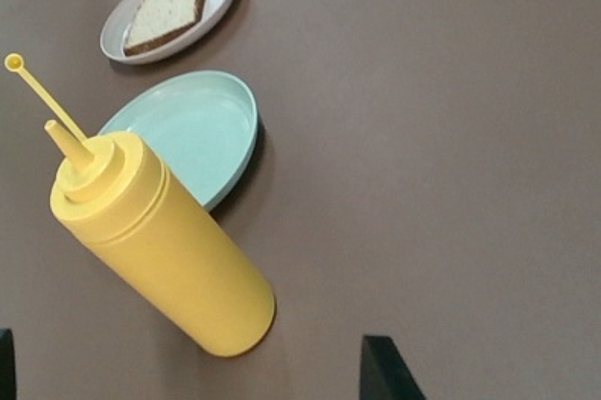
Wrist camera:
<question>Which do the jaws come closer to, the mint-green plate at x=195, y=119 or the yellow squeeze bottle at x=117, y=198?</question>
<answer>That would be the yellow squeeze bottle.</answer>
